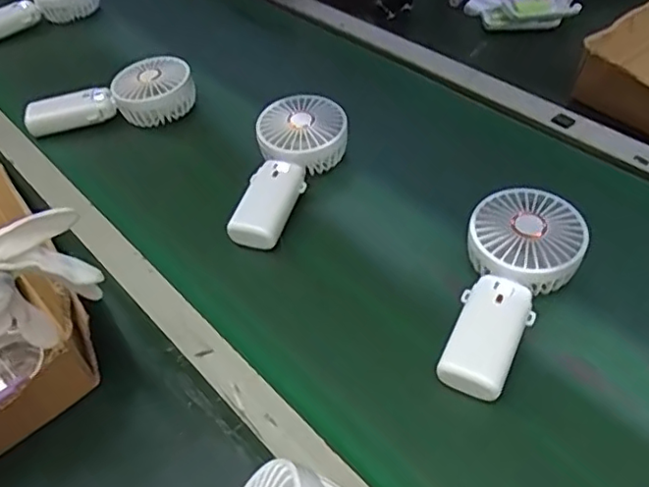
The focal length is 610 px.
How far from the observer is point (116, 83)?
683 millimetres

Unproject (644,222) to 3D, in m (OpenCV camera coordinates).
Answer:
(0.275, -0.018, 0.532)

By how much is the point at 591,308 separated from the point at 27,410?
0.410 meters

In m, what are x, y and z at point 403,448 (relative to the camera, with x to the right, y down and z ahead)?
(0.055, 0.144, 0.433)

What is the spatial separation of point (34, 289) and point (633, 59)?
671 millimetres

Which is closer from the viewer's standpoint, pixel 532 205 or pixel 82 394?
pixel 82 394

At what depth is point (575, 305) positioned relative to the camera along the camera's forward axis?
480mm

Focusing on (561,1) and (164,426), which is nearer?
(164,426)

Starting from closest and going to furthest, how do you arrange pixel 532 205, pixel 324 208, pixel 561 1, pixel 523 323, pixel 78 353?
pixel 78 353
pixel 523 323
pixel 532 205
pixel 324 208
pixel 561 1

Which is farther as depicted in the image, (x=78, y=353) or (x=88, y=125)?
(x=88, y=125)

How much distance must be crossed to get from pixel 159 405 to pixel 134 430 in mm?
22

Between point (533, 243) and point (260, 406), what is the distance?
0.241 metres

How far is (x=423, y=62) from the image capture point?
2.411 feet

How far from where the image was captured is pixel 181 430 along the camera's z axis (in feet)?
1.326

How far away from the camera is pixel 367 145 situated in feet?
2.194

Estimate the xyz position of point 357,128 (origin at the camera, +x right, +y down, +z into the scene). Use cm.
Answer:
(3.8, -13.2, 70.1)

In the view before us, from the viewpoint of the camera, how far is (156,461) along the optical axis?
0.393 meters

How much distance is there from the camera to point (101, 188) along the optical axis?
75.3cm

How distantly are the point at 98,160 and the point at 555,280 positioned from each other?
1.708ft

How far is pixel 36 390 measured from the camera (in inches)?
15.01

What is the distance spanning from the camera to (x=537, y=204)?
19.70 inches

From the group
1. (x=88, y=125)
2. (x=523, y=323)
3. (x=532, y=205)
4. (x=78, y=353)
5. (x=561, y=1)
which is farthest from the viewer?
(x=561, y=1)

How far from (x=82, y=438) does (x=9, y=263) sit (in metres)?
0.141
